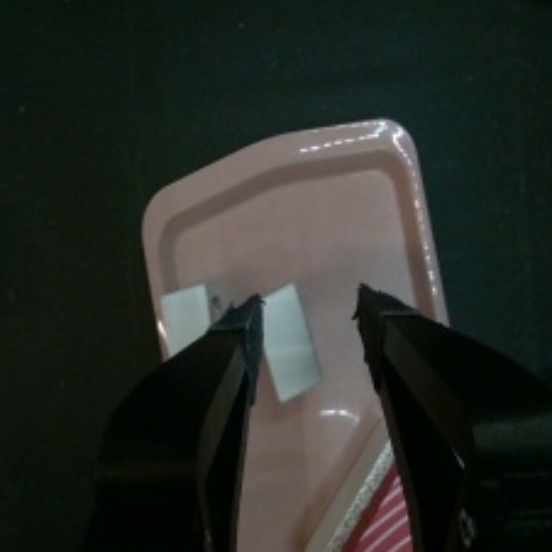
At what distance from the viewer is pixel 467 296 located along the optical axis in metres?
0.217

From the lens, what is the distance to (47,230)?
0.226 metres

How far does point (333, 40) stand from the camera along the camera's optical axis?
0.715 feet

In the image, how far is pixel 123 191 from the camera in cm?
22.5

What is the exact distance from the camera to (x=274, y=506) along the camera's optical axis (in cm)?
22.4

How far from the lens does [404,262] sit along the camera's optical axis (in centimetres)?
22.0

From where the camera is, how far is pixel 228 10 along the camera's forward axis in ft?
0.724

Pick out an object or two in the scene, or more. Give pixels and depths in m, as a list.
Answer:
- pink tray (348, 184): 0.221 m

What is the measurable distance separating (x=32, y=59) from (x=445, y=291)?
10.27 inches

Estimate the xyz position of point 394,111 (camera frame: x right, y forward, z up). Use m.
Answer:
(0.069, 0.218, 0.072)

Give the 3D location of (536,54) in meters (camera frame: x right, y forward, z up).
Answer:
(0.152, 0.214, 0.097)

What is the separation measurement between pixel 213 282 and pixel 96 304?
69 mm

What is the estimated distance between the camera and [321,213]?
222 mm

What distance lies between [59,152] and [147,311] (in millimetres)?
87

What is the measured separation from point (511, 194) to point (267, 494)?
0.193 metres
